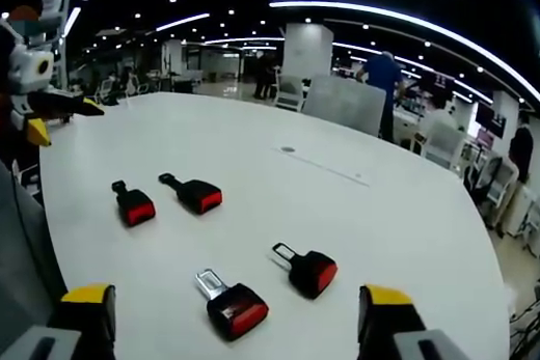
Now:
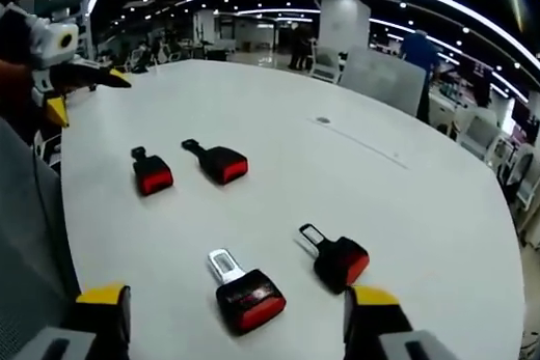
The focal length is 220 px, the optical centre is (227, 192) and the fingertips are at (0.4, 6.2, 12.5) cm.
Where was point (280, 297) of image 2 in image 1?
[264, 305]
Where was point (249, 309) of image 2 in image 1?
[238, 317]
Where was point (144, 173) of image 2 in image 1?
[128, 206]
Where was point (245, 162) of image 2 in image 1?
[219, 193]
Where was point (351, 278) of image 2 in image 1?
[322, 285]
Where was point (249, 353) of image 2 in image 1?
[239, 357]
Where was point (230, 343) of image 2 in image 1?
[221, 349]
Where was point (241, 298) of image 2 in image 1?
[229, 308]
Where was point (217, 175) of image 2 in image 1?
[195, 206]
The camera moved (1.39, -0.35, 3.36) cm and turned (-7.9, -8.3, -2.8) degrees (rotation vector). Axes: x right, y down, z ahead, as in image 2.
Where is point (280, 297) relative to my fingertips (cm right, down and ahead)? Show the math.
Match in image 1: (264, 305)
Lens distortion: too large to triangulate
Estimated depth: about 16.8 cm
Right of the camera: about 4.5 cm
Down from the camera: about 8.9 cm
From the fingertips = (right, down, depth) - fingertips = (4.5, 8.9, 16.8) - (0.4, 6.2, 12.5) = (4.1, 2.7, 4.3) cm
Would the fingertips close on that exact spot? no
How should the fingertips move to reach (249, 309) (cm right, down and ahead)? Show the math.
Match in image 1: (238, 317)
Lens distortion: too large to triangulate
Estimated depth: about 15.9 cm
Right of the camera: about 1.7 cm
Down from the camera: about 9.4 cm
From the fingertips = (right, down, depth) - fingertips = (1.7, 9.4, 15.9) - (0.4, 6.2, 12.5) = (1.3, 3.2, 3.4) cm
Would the fingertips close on that exact spot? no
